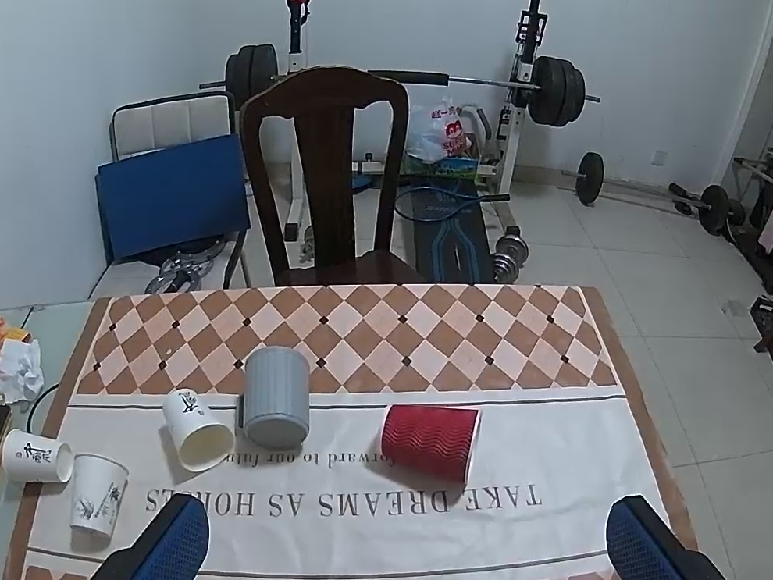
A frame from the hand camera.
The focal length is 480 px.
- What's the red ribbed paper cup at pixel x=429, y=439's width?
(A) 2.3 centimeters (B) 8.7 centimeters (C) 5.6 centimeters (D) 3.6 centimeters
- (B) 8.7 centimeters
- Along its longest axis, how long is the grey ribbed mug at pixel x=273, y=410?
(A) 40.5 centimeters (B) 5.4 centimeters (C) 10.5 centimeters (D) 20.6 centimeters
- (C) 10.5 centimeters
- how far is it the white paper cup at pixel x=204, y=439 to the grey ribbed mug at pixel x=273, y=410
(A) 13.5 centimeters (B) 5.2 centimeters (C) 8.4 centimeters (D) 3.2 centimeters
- (C) 8.4 centimeters
